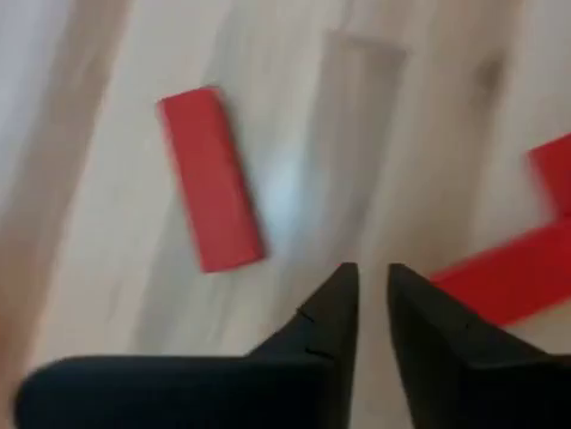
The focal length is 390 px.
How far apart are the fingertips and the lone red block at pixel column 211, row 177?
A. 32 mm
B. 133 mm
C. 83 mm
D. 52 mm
C
